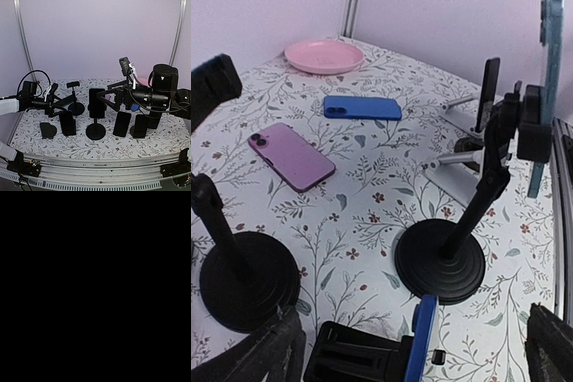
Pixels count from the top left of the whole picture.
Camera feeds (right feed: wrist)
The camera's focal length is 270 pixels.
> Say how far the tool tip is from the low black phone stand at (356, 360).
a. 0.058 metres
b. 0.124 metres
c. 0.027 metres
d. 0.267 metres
b
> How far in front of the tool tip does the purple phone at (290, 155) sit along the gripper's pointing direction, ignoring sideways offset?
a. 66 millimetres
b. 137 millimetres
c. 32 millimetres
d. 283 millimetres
d
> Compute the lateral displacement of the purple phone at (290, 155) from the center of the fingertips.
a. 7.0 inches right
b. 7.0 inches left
b
